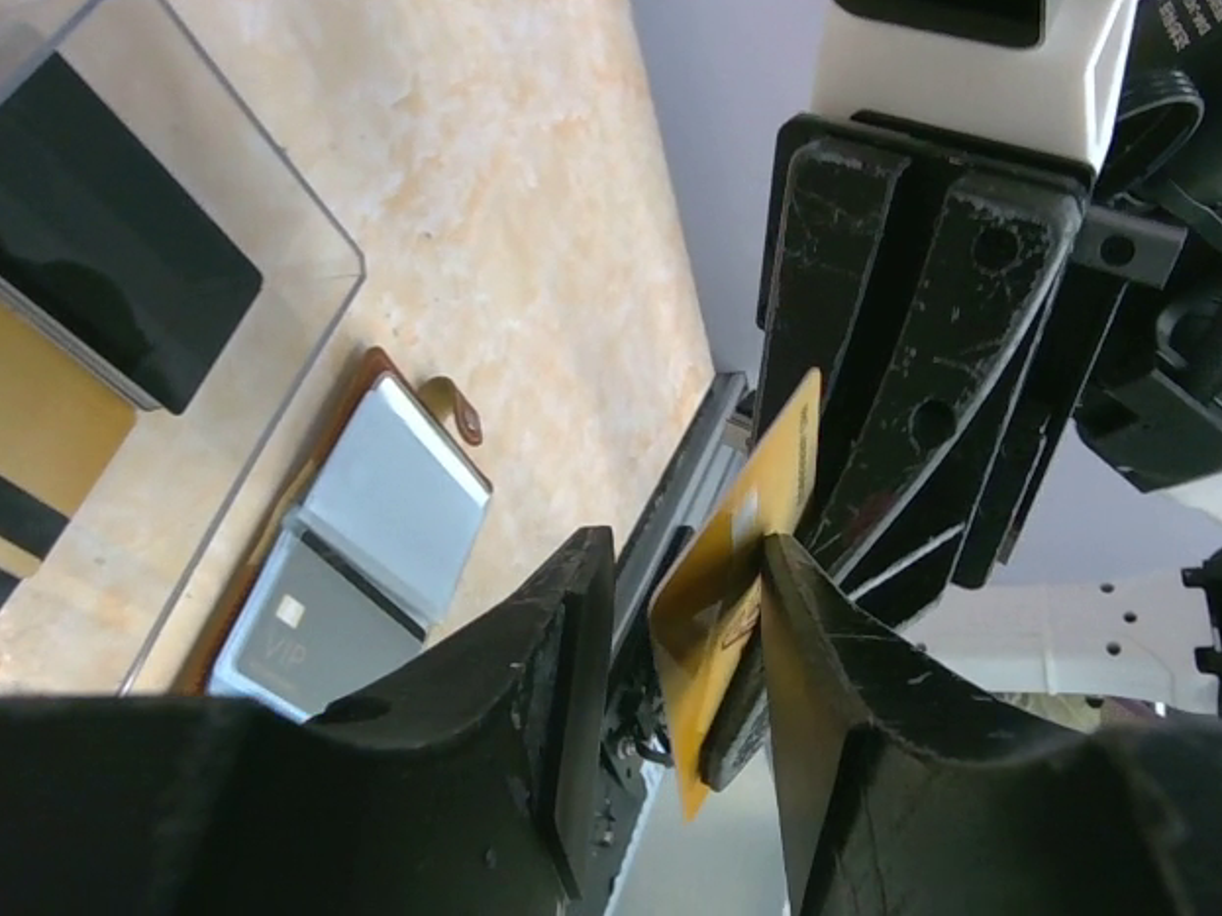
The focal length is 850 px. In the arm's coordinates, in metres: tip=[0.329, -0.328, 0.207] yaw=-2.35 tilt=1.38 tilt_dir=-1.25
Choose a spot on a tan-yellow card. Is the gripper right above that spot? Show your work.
Tan-yellow card: pixel (705, 610)
Where the gripper would land: (36, 572)
Gap right in the image ≈ -0.010 m, after correcting for the viewing angle (in raw pixels, the point is right of the landing spot)
Gap up in the image ≈ -0.010 m
Image right, in the arm's axes = (cos(yaw), sin(yaw)) = (cos(-2.35), sin(-2.35)) = (-0.703, -0.711)
Image up, in the arm's axes = (-sin(yaw), cos(yaw)) = (0.711, -0.703)
Move = gap right · image right + gap up · image up = -0.010 · (-0.703, -0.711) + (-0.010) · (0.711, -0.703) = (0.000, 0.014) m
Target = tip + move = (0.329, -0.328) + (0.000, 0.014) = (0.329, -0.314) m
Length of the move = √(0.000² + 0.014²) = 0.014 m
Lined up (within 0.02 m)? 0.014 < 0.02, so yes
